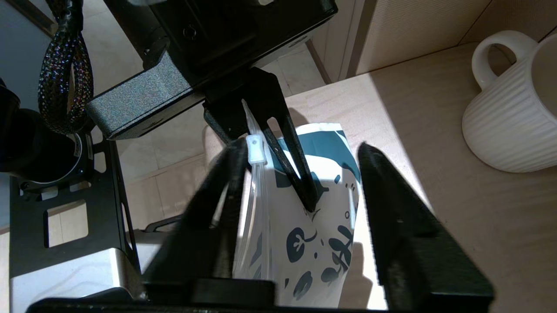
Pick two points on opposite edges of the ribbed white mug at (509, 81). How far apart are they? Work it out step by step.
Real span ≈ 12.8 cm
Edge pixels: (509, 30), (509, 172)
Span in the image = 172 - 30 = 142 px
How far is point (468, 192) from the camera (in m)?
0.272
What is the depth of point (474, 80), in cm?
30.7
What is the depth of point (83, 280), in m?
0.361
